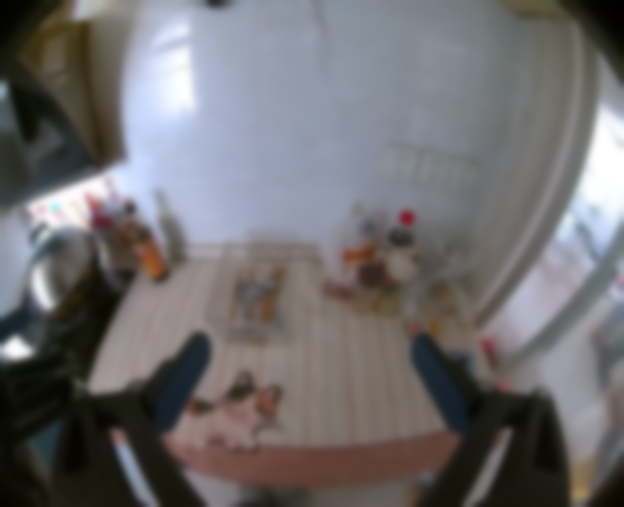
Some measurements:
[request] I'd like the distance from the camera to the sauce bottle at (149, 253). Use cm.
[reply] 51.5 centimeters
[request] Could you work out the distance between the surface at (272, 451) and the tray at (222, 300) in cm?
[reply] 33.3 centimeters
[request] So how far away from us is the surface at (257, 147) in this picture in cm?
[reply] 44.9 centimeters
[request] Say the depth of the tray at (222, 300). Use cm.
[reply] 50.9 centimeters
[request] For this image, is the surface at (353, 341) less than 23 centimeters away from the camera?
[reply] no
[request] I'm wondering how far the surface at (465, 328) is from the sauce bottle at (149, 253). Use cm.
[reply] 82.3 centimeters
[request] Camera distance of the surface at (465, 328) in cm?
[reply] 50.8 centimeters
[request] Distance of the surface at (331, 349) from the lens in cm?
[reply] 47.9 centimeters
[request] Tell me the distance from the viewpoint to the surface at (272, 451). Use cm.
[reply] 32.3 centimeters
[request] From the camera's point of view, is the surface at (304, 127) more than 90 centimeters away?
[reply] no
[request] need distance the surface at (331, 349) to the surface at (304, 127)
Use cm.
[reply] 45.3 centimeters
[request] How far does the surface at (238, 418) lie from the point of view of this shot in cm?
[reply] 36.2 centimeters
